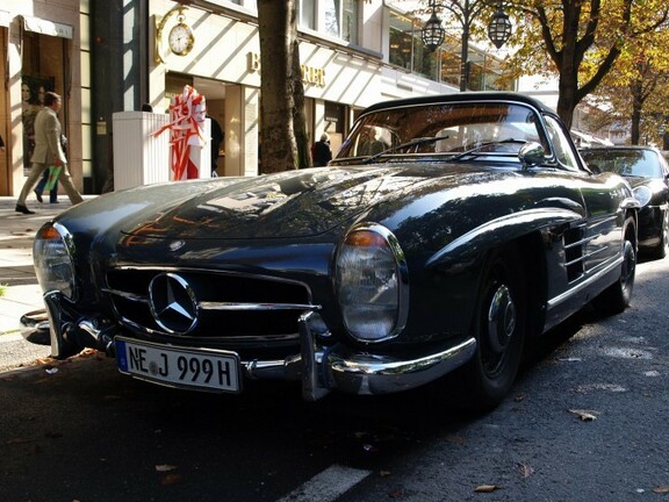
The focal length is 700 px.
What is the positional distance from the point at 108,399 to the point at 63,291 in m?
0.70

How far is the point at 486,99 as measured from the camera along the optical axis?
427cm

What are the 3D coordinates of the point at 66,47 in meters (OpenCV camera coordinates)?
(-5.54, -4.22, 14.57)

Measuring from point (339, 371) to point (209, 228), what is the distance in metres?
0.88

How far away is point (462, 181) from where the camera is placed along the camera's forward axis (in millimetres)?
3180

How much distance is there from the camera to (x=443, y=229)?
269cm

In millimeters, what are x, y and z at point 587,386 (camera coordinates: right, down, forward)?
(1363, 730, 3745)

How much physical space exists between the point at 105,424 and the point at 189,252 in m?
1.03

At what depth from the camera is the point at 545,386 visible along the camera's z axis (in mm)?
3738

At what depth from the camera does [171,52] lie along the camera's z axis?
16109 millimetres

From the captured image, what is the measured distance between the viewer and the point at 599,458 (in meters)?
2.81

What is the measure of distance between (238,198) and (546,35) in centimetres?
1600

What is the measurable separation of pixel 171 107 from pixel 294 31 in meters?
2.71

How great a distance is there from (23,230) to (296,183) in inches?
256

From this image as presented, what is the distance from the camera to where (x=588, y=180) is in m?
4.53

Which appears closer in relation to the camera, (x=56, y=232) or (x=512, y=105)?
(x=56, y=232)

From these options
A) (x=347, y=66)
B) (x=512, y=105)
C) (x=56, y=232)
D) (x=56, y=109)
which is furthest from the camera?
(x=347, y=66)

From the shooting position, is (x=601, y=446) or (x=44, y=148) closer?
(x=601, y=446)

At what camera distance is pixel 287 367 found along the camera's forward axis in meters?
2.55

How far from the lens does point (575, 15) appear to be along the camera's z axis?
16.3 m

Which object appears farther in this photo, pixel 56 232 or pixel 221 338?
pixel 56 232

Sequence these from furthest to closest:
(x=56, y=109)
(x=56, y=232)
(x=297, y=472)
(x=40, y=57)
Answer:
(x=40, y=57), (x=56, y=109), (x=56, y=232), (x=297, y=472)

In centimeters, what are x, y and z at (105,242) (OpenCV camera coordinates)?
(-103, -4, 317)
